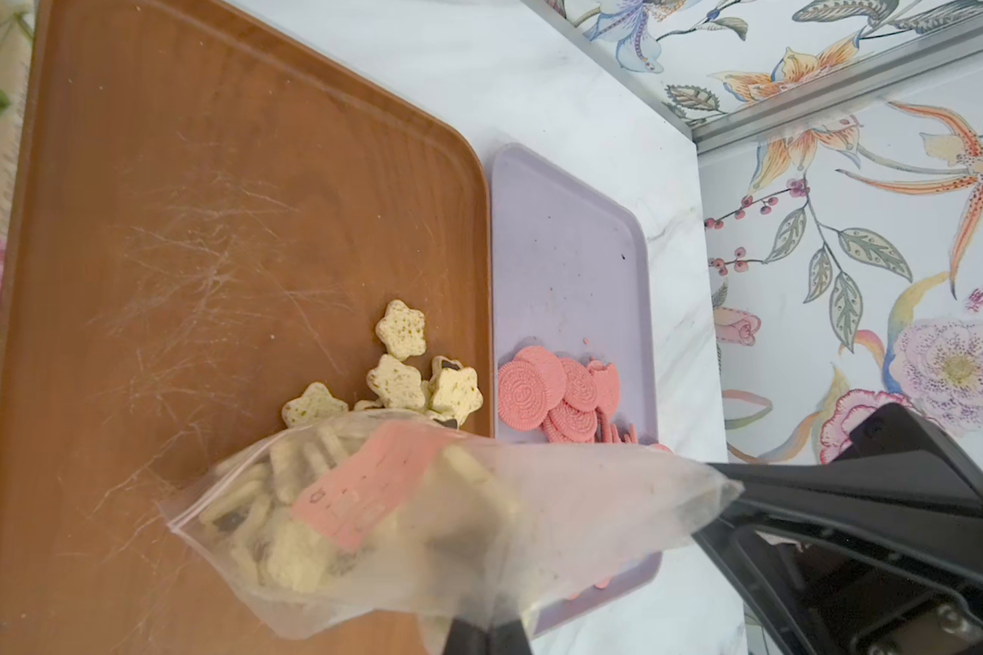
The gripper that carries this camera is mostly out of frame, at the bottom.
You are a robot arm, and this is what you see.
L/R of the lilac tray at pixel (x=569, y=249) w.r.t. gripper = right
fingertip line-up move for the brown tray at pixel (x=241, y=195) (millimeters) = 108 to the left / 39 up
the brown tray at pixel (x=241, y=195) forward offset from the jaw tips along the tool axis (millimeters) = 163
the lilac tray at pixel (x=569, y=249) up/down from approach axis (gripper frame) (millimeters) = 39 down
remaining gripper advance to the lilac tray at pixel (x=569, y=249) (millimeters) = 335
